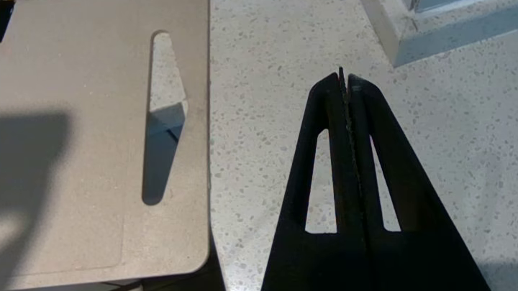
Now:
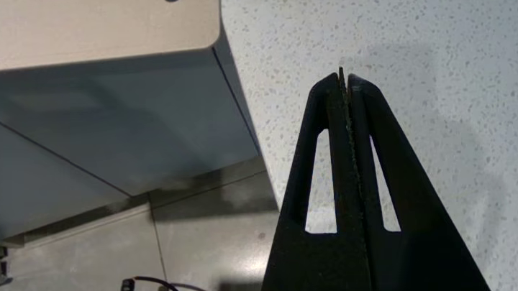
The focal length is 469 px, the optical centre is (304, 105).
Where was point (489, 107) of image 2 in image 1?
out of view
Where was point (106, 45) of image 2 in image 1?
[70, 262]
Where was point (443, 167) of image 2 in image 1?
out of view
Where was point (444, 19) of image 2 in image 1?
[478, 234]
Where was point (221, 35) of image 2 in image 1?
[208, 251]
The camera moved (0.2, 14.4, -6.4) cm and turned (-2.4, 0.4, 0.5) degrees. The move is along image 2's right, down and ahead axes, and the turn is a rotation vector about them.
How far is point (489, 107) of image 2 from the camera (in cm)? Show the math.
In image 1: out of view, so can't triangulate
Depth ≈ 35.4 cm
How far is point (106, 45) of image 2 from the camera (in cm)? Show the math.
In image 1: (70, 262)
Lens distortion: small
With the camera's turn undone = (70, 262) rotated by (2.4, -0.4, -0.5) degrees = (70, 243)
Disparity in y = 243 - 45 = 198 px
Pixels from centre = 243 - 105 = 138 px
Depth = (focal length × move down - pixels from centre × move ahead) / disparity = (469 × 14.4 - 138 × (-6.4)) / 198 = (6753.6 - (-883.2)) / 198 = 7636.8 / 198 = 38.6 cm
